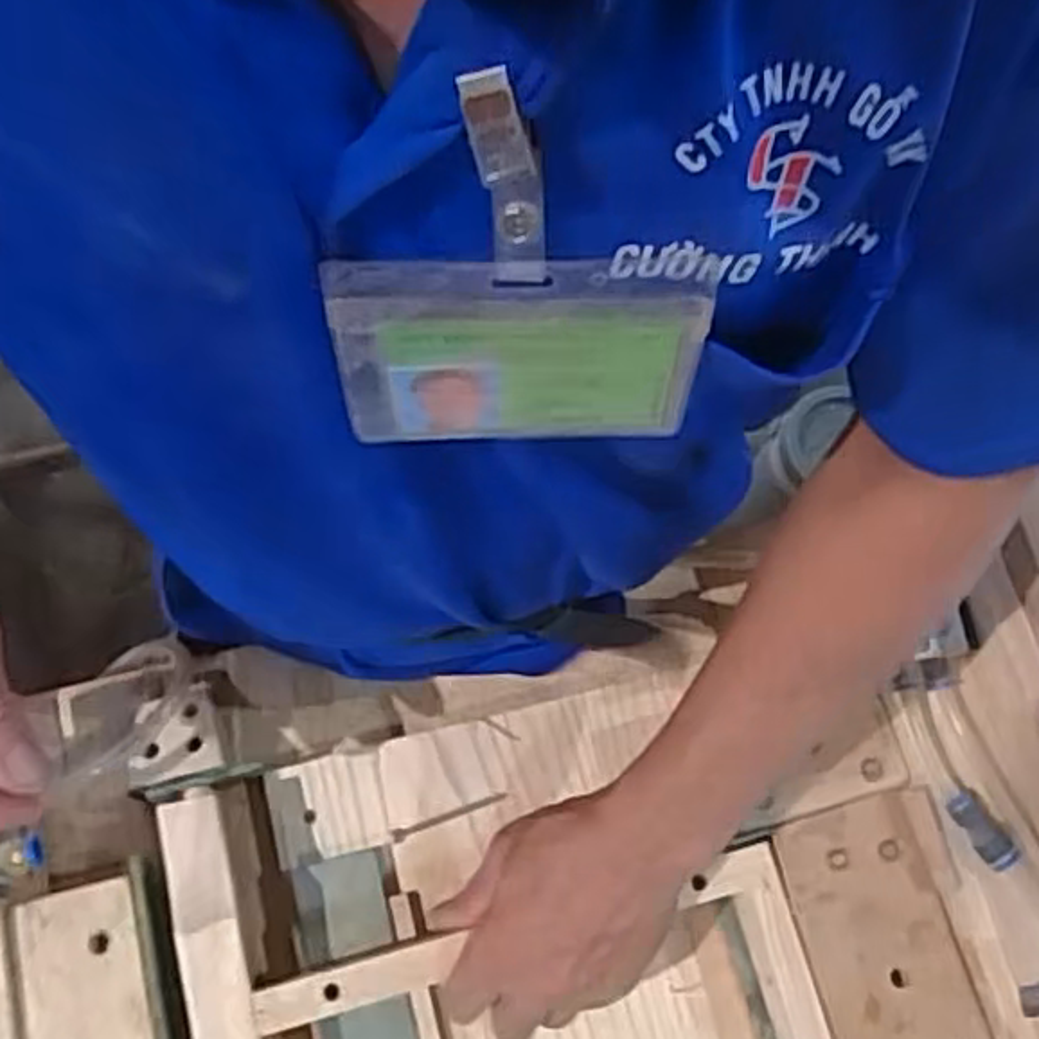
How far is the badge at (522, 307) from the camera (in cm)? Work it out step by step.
Opposite edges: (319, 267), (715, 267)
Actual size ≈ 10.6 cm
Size in pixels = 715 - 319 = 396 px
Focal length ≈ 1090 px
Distance from the camera = focal length × actual size / size in pixels = 1090 × 10.6 / 396 = 29.2 cm
